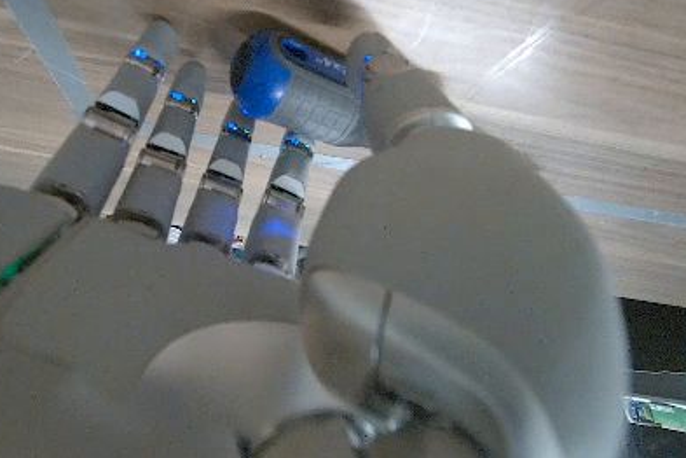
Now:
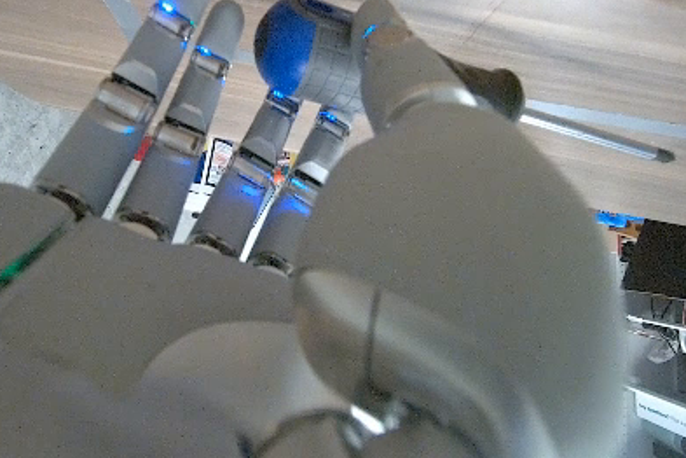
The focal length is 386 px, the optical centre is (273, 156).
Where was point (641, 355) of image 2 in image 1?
hidden
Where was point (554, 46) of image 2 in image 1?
[520, 134]
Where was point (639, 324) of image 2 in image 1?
hidden
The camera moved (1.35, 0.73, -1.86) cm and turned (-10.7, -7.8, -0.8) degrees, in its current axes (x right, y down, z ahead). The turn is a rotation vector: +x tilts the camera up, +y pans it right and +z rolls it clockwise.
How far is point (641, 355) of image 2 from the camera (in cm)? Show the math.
In image 1: hidden, so can't triangulate
Estimated depth ~ 189.7 cm
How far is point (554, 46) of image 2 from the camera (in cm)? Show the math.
In image 1: (520, 134)
Lens distortion: small, but non-square pixels can throw off triangulation
Estimated depth ~ 20.1 cm
